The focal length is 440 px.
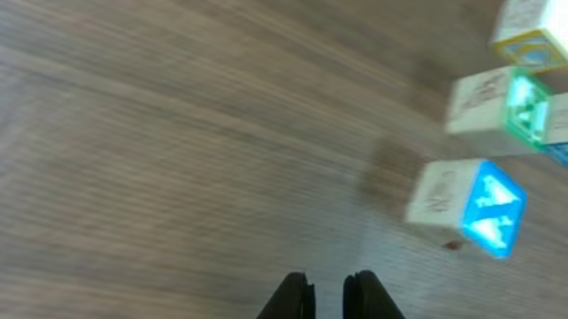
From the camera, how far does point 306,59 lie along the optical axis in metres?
0.16

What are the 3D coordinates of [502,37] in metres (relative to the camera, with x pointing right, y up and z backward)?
(0.108, 0.061, -0.203)

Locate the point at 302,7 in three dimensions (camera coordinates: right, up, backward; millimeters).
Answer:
(7, 57, -162)

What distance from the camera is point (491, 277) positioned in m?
0.20

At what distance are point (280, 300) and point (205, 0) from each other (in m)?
0.11

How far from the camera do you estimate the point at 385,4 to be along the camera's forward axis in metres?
0.18

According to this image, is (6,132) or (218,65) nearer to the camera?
(6,132)

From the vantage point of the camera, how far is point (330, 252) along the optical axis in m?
0.16

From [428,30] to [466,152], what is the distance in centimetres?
5.9

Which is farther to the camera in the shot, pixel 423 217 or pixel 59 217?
pixel 423 217

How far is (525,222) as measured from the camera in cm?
21.3

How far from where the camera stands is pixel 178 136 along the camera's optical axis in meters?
0.14

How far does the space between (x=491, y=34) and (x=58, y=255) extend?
8.08 inches

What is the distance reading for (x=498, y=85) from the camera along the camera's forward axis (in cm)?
17.2

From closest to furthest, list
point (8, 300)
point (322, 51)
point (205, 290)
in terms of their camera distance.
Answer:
1. point (8, 300)
2. point (205, 290)
3. point (322, 51)

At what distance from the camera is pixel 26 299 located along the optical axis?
12.3 centimetres

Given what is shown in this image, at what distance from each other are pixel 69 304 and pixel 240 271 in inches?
1.91

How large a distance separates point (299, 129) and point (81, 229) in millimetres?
75

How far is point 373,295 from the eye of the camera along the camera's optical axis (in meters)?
0.08

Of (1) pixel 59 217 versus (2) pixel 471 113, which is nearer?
(1) pixel 59 217

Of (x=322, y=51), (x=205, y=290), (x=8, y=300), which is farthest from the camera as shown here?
(x=322, y=51)

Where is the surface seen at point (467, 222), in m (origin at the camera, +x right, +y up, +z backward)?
(0.066, -0.023, -0.152)

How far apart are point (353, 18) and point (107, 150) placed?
0.10 m
